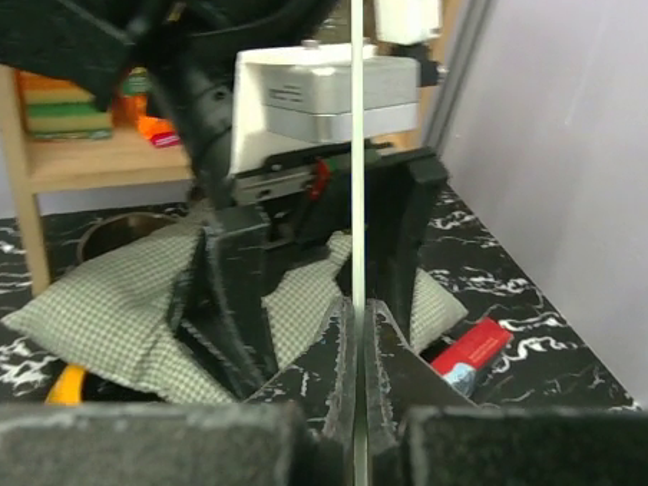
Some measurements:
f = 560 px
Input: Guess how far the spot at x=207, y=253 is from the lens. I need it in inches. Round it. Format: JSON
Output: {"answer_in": 8}
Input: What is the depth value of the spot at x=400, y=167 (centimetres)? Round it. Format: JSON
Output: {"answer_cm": 24}
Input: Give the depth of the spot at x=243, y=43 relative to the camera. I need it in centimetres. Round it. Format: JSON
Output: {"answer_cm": 25}
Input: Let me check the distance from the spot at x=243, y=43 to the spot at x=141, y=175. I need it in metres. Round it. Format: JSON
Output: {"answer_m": 0.30}
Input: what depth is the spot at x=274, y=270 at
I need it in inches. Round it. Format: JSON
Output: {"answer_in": 11}
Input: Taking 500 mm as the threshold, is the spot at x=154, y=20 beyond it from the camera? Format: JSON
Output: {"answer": false}
